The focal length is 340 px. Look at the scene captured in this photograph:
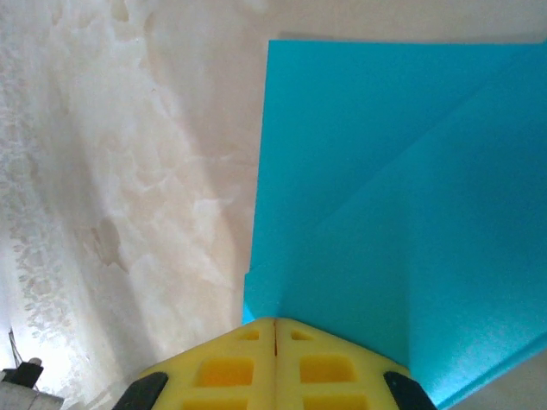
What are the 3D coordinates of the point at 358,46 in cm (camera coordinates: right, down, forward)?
(1.6, -3.0, 6.4)

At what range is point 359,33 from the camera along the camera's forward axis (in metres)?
0.064

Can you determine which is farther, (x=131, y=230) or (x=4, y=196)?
(x=4, y=196)

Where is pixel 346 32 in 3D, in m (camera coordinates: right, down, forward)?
(0.014, -0.034, 0.066)

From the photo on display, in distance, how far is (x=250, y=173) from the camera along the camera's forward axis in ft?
0.301

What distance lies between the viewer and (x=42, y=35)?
191 mm

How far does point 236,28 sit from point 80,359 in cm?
28.7

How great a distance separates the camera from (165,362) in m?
0.068

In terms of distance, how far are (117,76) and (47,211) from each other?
172 mm

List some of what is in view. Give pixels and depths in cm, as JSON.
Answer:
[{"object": "paper", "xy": [386, 187], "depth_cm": 6.5}]

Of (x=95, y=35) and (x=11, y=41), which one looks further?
(x=11, y=41)

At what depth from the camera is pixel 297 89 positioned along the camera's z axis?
7.5 centimetres

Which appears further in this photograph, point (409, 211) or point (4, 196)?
point (4, 196)

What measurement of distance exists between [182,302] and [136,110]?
76mm

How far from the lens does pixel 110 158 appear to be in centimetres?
15.5

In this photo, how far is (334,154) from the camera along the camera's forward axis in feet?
0.233

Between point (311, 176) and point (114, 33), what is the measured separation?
4.25 inches

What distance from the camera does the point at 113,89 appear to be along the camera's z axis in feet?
0.461
